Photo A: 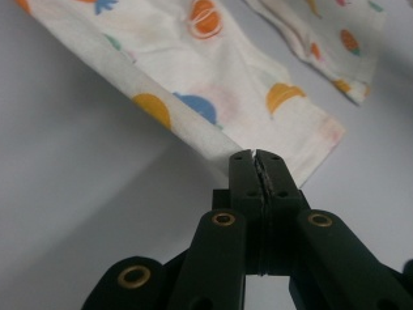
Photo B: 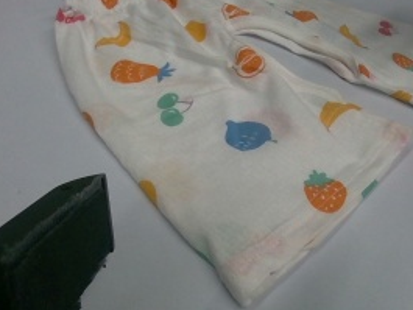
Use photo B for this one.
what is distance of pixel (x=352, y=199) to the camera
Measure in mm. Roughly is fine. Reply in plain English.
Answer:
Pixel (x=352, y=199) sits about 176 mm away.
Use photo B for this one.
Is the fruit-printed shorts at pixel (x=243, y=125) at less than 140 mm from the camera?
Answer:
no
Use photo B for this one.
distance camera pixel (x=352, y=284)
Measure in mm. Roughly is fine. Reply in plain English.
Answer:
Approximately 147 mm.
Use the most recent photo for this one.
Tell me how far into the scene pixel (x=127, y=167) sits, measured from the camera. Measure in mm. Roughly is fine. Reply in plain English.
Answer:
Somewhere near 189 mm.
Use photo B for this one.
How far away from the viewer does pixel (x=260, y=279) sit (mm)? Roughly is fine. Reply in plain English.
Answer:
Roughly 142 mm from the viewpoint.
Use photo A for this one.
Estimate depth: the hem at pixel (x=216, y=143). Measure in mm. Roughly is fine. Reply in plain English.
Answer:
Maybe 123 mm.
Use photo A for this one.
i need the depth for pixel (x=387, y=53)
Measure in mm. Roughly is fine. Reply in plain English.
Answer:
273 mm.
